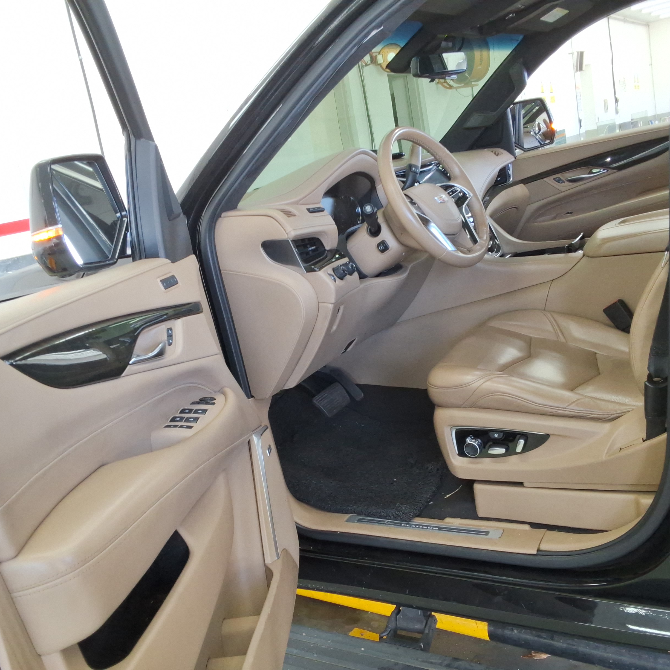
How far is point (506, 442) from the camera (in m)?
1.532
